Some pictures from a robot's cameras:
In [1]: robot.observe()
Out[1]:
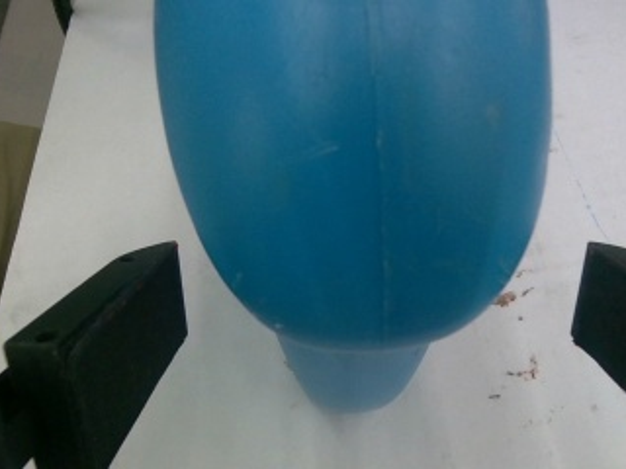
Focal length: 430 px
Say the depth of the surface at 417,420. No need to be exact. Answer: The estimated depth of the surface at 417,420 from the camera is 7 inches.
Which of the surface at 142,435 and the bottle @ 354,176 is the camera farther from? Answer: Between the surface at 142,435 and the bottle @ 354,176, the greater distance from the camera belongs to the surface at 142,435.
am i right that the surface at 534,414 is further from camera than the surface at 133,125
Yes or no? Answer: No.
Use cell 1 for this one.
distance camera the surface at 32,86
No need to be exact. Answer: The range from the camera to the surface at 32,86 is 44 inches.
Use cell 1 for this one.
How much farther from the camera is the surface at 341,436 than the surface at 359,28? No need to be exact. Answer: The distance from the camera to the surface at 341,436 minus the distance to the surface at 359,28 comes out to 5 inches.
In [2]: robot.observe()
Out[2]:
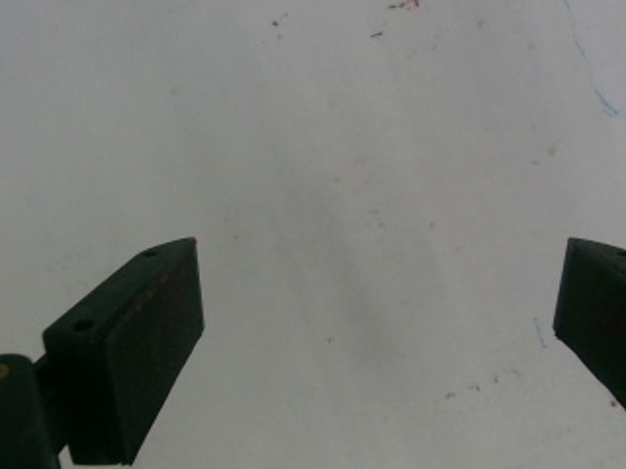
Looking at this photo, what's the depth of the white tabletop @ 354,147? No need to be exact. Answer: The range from the camera to the white tabletop @ 354,147 is 7 inches.
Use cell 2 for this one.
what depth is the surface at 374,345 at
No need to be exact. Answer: Measured from the camera, the surface at 374,345 is 7 inches away.
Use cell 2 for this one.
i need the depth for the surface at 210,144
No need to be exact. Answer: The depth of the surface at 210,144 is 7 inches.
